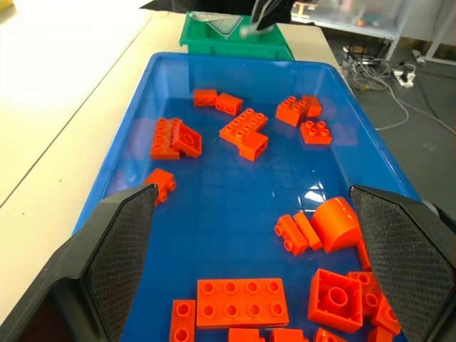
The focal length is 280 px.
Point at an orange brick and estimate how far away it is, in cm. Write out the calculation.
Location: (249, 303)
Edges: (197, 304), (286, 302)
Span in the image = √((286 − 197)² + (304 − 302)²) = 89 px
Physical span ≈ 5.8 cm
Depth = focal length × physical span ÷ span in the image = 280 × 5.8 ÷ 89 = 18.2 cm
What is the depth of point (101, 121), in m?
0.318
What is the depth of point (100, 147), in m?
0.289
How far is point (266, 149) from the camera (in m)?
0.306
